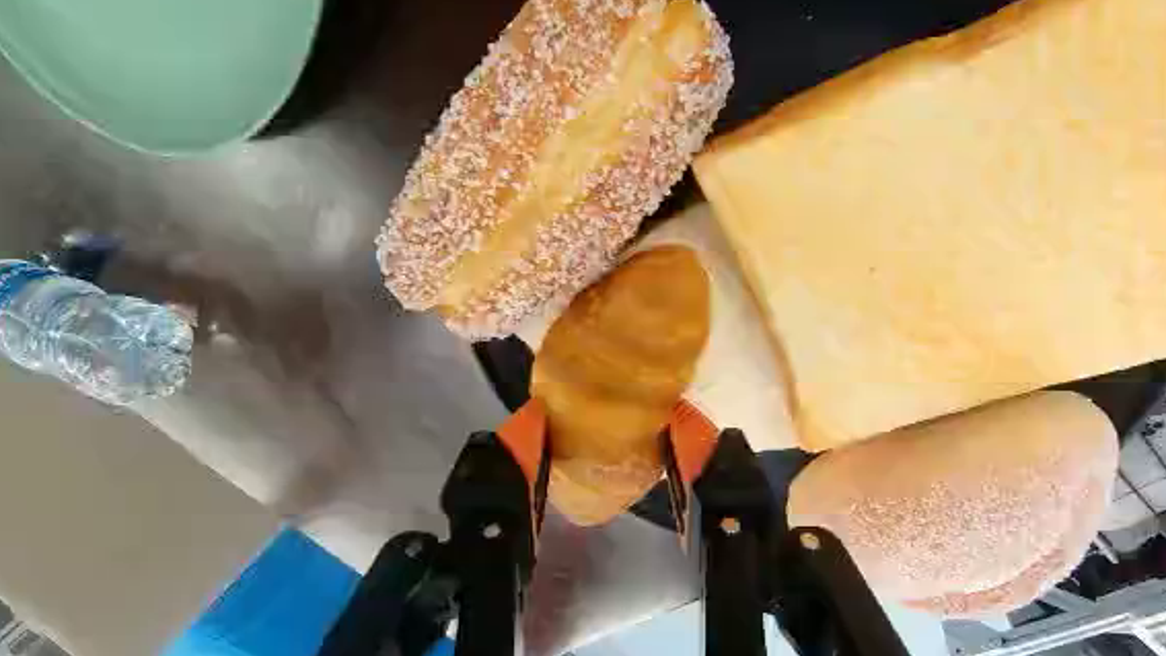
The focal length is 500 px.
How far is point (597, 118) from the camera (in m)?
0.121
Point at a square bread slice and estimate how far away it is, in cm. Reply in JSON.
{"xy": [967, 194], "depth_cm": 12.8}
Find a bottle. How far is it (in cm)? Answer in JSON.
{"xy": [81, 334], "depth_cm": 27.9}
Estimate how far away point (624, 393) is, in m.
0.154
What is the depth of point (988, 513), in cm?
15.2
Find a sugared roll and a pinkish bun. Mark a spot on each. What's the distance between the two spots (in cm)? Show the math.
Sugared roll: at (556, 142), depth ≈ 12.3 cm
Pinkish bun: at (967, 490), depth ≈ 15.4 cm
Gap in the image plane ≈ 15.7 cm
Depth gap = 15.4 - 12.3 = 3.1 cm
Total distance = √(gap in the image plane² + depth gap²) = √(15.7² + 3.1²) = 16.0 cm
